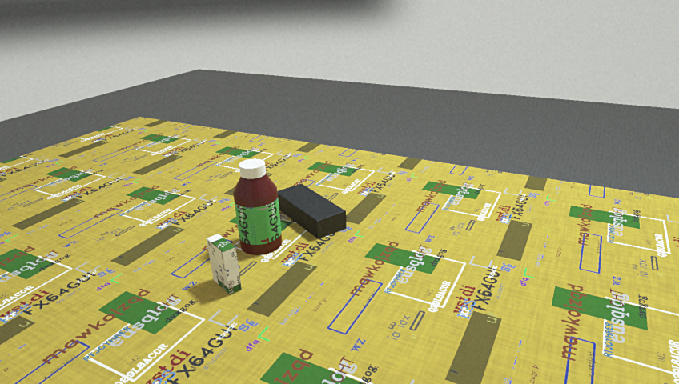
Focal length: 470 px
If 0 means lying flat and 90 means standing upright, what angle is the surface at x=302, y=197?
0 deg
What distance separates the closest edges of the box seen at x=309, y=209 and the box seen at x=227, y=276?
13 cm
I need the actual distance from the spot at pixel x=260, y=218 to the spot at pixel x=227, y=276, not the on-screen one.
9 cm
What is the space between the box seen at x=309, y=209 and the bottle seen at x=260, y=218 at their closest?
4 cm
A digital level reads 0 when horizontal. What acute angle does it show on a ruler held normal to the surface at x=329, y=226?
0 deg
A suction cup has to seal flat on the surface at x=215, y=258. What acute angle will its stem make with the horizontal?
0 deg
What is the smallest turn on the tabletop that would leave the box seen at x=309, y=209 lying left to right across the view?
55 deg
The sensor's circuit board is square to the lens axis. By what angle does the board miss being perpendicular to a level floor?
25 deg
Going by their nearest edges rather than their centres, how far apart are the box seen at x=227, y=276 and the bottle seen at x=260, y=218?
5 cm
